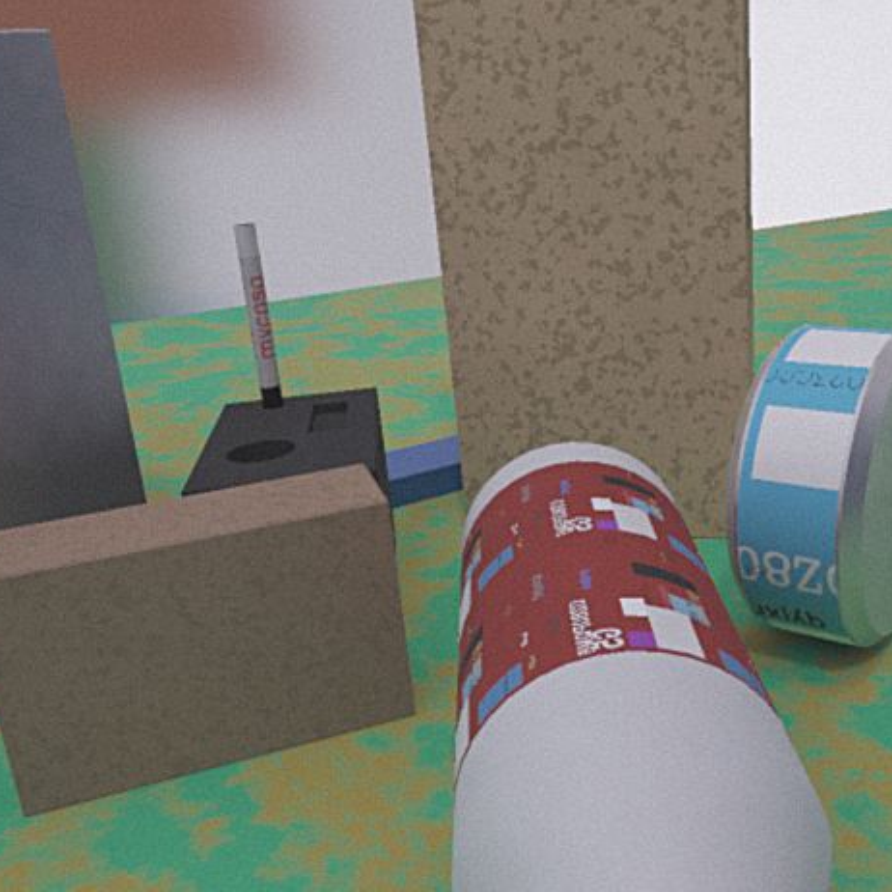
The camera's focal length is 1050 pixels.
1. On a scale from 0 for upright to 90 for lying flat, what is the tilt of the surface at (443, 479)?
1°
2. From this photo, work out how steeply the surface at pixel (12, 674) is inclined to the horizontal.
90°
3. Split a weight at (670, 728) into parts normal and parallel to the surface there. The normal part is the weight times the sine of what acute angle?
63°
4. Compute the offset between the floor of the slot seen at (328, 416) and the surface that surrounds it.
4 mm
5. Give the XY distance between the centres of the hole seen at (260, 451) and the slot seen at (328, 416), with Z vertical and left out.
35 mm
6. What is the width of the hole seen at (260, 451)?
21 mm
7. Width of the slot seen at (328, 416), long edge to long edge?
12 mm
